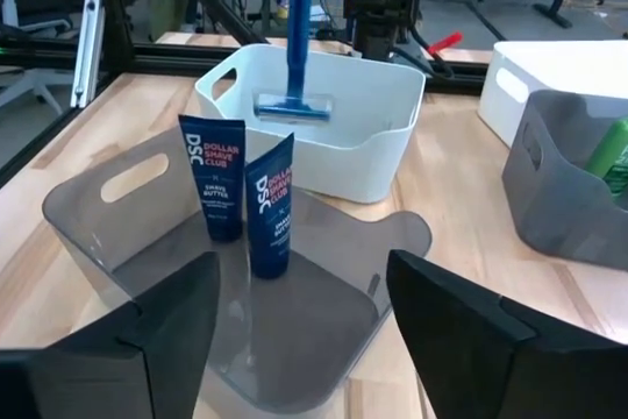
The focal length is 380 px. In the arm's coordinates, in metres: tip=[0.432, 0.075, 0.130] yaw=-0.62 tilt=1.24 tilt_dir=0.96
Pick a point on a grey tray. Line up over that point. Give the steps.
Grey tray: at (299, 320)
Going straight down, the gripper lands: below the picture
Error right in the picture ≈ 0.002 m
Error up in the picture ≈ 0.075 m
Picture right, in the arm's axes = (cos(yaw), sin(yaw)) = (cos(-0.62), sin(-0.62)) = (0.814, -0.581)
Picture up, in the arm's axes = (-sin(yaw), cos(yaw)) = (0.581, 0.814)
Move = error right × picture right + error up × picture up = 0.002 × (0.814, -0.581) + 0.075 × (0.581, 0.814) = (0.045, 0.060) m
Goal = tip + move = (0.432, 0.075) + (0.045, 0.060) = (0.477, 0.135) m
Length of the move = √(0.045² + 0.060²) = 0.075 m
Lined up before moving (within 0.02 m)? 0.075 ≥ 0.02, so no
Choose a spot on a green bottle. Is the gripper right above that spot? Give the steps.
Green bottle: at (620, 156)
Going straight down, the gripper lands: below the picture
Error right in the picture ≈ 0.266 m
Error up in the picture ≈ 0.186 m
Picture right, in the arm's axes = (cos(yaw), sin(yaw)) = (cos(-0.62), sin(-0.62)) = (0.814, -0.581)
Picture up, in the arm's axes = (-sin(yaw), cos(yaw)) = (0.581, 0.814)
Move = error right × picture right + error up × picture up = 0.266 × (0.814, -0.581) + 0.186 × (0.581, 0.814) = (0.325, -0.003) m
Goal = tip + move = (0.432, 0.075) + (0.325, -0.003) = (0.757, 0.072) m
Length of the move = √(0.325² + (-0.003)²) = 0.325 m
Lined up (within 0.02 m)? 0.325 ≥ 0.02, so no
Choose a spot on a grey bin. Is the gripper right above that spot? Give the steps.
Grey bin: at (576, 226)
Going straight down, the gripper lands: below the picture
Error right in the picture ≈ 0.208 m
Error up in the picture ≈ 0.130 m
Picture right, in the arm's axes = (cos(yaw), sin(yaw)) = (cos(-0.62), sin(-0.62)) = (0.814, -0.581)
Picture up, in the arm's axes = (-sin(yaw), cos(yaw)) = (0.581, 0.814)
Move = error right × picture right + error up × picture up = 0.208 × (0.814, -0.581) + 0.130 × (0.581, 0.814) = (0.245, -0.015) m
Goal = tip + move = (0.432, 0.075) + (0.245, -0.015) = (0.677, 0.060) m
Length of the move = √(0.245² + (-0.015)²) = 0.245 m
Lined up (within 0.02 m)? 0.245 ≥ 0.02, so no
